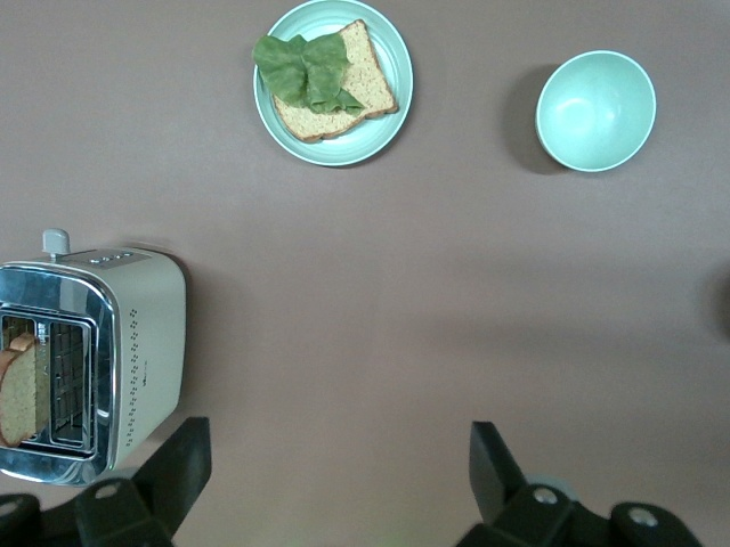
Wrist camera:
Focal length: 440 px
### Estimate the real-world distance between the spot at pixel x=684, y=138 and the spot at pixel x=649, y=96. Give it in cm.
10.0 cm.

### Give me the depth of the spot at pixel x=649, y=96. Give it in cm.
50.7 cm.

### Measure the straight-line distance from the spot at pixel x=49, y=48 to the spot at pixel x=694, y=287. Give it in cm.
92.0 cm.

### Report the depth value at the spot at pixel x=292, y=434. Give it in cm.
66.1 cm.

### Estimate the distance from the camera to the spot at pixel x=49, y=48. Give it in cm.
58.4 cm.

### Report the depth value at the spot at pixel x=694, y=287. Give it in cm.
59.1 cm.

